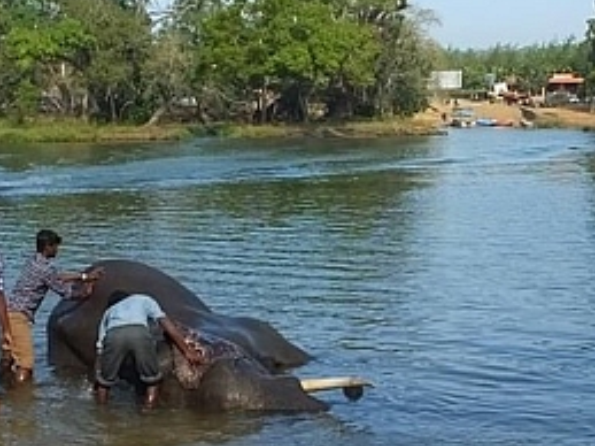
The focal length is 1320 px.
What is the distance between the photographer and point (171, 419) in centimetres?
1067

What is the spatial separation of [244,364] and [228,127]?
62266mm

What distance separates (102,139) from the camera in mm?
67683

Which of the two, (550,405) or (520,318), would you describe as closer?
(550,405)

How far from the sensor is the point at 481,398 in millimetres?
11999

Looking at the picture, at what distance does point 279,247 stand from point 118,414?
13040 millimetres

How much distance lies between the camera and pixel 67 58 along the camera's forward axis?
73155 mm

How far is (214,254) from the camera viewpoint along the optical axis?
74.8ft

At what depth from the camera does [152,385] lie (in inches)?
428

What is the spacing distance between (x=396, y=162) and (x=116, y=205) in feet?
66.9

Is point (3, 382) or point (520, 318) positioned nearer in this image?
point (3, 382)

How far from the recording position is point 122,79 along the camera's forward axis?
72.4m

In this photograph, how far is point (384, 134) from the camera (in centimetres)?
7359

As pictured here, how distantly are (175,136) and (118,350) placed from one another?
2343 inches

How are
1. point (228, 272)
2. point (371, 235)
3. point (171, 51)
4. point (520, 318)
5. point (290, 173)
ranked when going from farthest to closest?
point (171, 51) > point (290, 173) > point (371, 235) > point (228, 272) > point (520, 318)

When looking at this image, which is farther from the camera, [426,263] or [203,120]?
[203,120]

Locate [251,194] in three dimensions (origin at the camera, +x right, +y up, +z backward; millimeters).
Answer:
(-1285, 798, -36511)

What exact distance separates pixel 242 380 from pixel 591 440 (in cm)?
280

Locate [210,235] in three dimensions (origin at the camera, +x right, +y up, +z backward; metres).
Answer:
(-1.72, -0.25, -25.77)

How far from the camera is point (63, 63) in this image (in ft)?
244

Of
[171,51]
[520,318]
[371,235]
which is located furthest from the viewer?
[171,51]

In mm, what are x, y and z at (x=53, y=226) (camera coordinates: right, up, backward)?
(-5206, -74, -27815)

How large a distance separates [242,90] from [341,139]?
1044 cm
